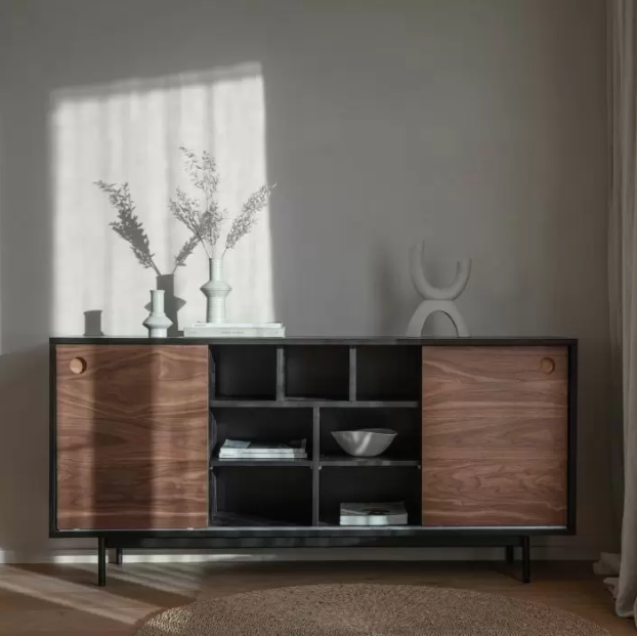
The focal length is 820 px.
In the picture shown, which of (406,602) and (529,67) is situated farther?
(529,67)

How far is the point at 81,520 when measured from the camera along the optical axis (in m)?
2.64

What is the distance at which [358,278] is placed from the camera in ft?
9.97

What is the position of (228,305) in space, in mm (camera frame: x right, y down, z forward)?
(-330, -45, 3021)

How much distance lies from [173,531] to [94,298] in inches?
36.1

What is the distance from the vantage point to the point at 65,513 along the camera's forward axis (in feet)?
8.68

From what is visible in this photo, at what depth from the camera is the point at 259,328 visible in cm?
271

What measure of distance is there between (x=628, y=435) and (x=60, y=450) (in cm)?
179

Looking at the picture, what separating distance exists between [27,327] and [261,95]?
121 centimetres

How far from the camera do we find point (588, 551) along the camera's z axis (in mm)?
3027

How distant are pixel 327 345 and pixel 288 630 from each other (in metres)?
0.89

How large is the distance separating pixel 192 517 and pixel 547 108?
1941 mm

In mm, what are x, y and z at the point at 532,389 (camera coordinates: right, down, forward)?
(694, 233, 2664)

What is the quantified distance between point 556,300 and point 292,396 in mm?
1043

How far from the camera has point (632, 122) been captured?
102 inches

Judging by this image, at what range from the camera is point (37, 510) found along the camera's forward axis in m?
3.02

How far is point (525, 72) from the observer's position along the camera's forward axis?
304cm

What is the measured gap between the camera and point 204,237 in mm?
3021

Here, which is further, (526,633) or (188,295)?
(188,295)

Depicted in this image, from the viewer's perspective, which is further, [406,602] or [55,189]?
[55,189]

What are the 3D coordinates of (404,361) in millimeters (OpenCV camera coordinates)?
(313, 157, 2996)
